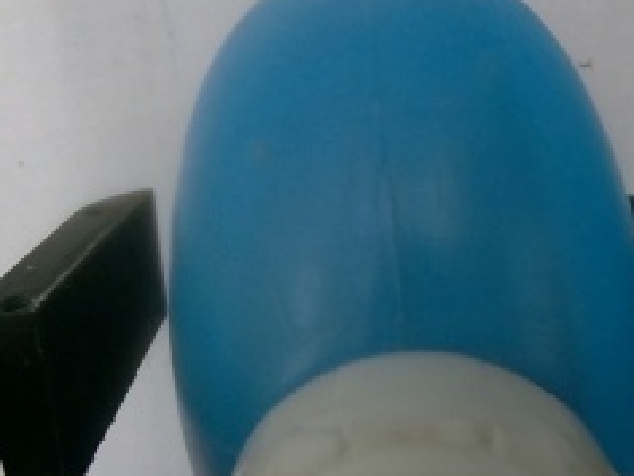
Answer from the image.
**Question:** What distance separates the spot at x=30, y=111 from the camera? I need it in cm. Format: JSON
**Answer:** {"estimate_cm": 22.1}

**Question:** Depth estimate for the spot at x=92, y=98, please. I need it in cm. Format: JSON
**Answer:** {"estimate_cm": 21.7}

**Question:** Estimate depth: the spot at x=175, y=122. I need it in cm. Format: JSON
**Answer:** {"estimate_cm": 21.7}

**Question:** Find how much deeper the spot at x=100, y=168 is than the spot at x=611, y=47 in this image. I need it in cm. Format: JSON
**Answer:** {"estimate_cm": 3.1}

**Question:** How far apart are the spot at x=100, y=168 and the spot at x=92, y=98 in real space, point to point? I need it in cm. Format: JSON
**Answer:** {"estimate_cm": 2.7}

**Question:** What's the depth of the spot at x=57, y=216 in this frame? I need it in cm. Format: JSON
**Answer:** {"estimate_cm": 23.3}

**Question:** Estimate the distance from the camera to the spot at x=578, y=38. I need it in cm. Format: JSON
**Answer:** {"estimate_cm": 19.4}

